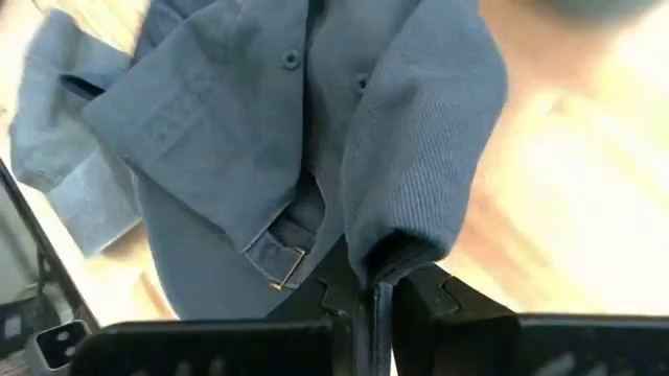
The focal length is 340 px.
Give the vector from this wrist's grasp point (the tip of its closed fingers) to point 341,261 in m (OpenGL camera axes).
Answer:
(-0.011, 0.000, 0.026)

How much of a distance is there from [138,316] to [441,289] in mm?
371

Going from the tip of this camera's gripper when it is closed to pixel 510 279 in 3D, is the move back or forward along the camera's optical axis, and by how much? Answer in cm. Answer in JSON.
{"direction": "forward", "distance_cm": 10.6}

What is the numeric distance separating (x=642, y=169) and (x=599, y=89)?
5.2cm

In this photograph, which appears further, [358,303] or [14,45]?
[14,45]

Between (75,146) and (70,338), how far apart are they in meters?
0.20

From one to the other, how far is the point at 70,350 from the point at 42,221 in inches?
6.73

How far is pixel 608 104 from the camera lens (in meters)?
0.20

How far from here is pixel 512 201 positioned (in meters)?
0.22

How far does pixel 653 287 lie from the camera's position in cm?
18.8

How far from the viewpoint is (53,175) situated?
30.1cm

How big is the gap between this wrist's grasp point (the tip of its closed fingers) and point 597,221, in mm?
166

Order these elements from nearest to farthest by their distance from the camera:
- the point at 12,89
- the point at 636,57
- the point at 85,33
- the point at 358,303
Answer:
1. the point at 358,303
2. the point at 636,57
3. the point at 85,33
4. the point at 12,89

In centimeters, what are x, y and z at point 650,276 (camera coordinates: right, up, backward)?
(17.3, -4.9, -18.8)

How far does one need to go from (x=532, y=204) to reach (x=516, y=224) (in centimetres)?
1.6

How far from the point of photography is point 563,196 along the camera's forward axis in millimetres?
205

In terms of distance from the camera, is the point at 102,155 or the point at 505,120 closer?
the point at 505,120

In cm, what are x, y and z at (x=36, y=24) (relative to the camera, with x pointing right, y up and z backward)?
(-38.6, 20.6, -42.4)

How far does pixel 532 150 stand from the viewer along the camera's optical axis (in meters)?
0.21

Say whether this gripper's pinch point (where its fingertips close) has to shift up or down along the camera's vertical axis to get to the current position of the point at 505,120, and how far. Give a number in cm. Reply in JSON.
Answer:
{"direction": "up", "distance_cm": 6.2}

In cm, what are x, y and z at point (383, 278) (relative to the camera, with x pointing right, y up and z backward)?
(1.0, -2.1, -8.0)

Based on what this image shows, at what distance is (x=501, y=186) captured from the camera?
0.717ft

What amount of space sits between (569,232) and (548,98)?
0.08m

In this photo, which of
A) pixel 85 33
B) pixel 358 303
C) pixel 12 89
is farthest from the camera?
pixel 12 89

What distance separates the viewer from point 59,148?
0.29m

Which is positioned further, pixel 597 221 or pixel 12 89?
pixel 12 89

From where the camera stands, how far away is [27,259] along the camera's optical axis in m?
0.41
